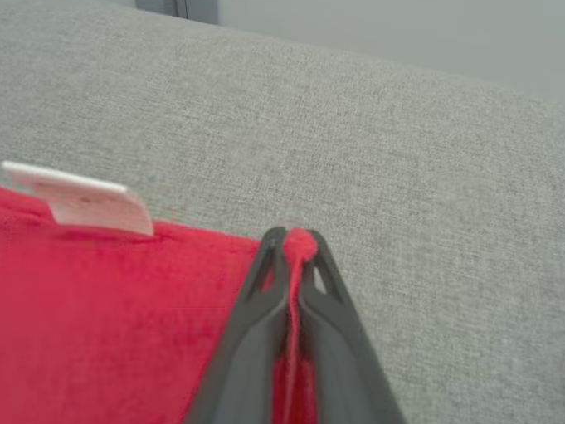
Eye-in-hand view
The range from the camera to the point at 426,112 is 22.1 centimeters.
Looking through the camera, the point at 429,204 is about 17.9 centimeters away.
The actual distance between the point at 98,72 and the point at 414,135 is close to 16.3 centimeters.
